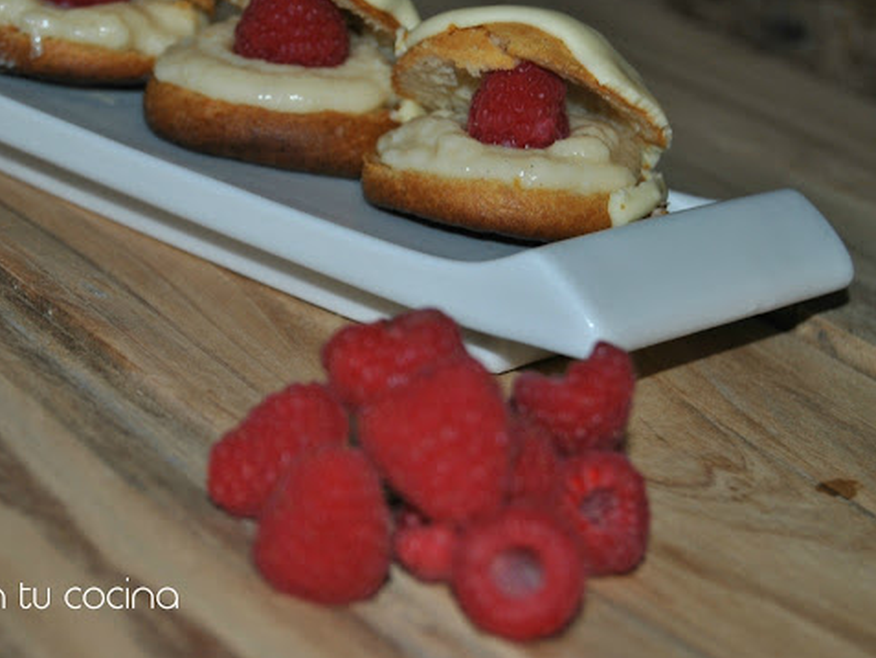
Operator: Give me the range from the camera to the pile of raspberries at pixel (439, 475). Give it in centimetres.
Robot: 34.7
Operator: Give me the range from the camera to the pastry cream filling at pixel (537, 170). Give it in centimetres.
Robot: 44.0
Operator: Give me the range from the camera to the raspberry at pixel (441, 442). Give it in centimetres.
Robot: 34.7
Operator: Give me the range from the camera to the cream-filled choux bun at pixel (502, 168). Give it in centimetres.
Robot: 44.1
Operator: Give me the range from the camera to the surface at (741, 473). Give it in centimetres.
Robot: 40.2
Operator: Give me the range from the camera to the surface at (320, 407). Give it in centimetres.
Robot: 36.2
